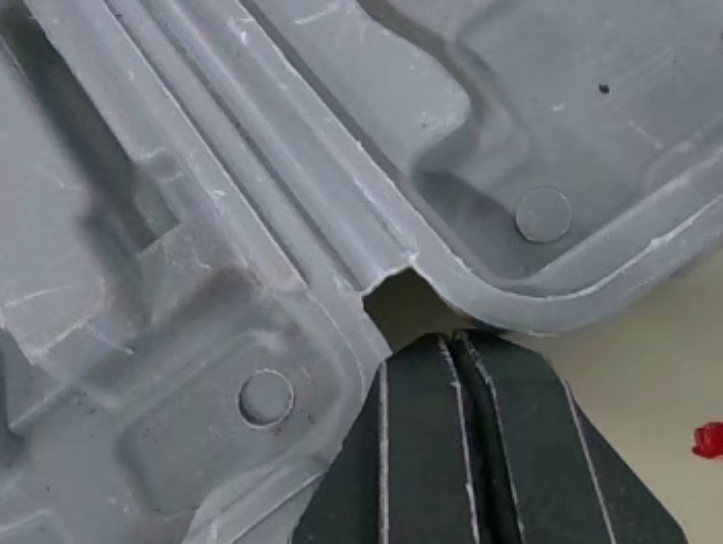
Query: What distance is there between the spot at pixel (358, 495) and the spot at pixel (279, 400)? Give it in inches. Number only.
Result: 1.8
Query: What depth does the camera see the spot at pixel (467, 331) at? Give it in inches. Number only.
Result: 3.8
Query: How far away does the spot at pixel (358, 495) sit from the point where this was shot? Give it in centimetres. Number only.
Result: 6.6
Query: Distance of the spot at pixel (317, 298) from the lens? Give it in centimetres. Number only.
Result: 9.9
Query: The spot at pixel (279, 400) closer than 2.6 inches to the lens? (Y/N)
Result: N
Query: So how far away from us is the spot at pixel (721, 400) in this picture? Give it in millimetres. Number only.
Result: 104
